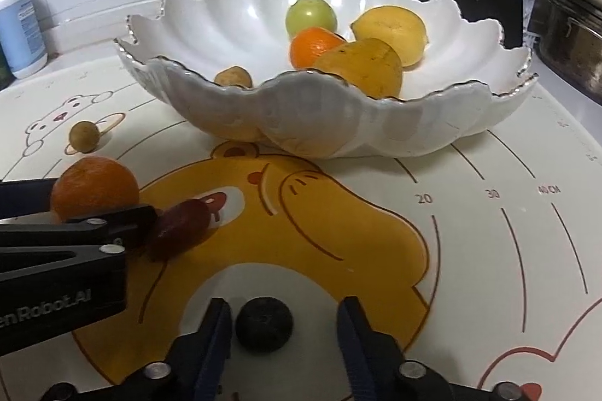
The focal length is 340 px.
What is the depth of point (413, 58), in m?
0.24
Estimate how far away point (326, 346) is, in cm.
12.2
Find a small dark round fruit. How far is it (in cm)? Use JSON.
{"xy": [263, 325], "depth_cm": 11.5}
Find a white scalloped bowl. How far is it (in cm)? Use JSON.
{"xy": [333, 115], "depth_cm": 12.1}
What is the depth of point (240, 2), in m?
0.28
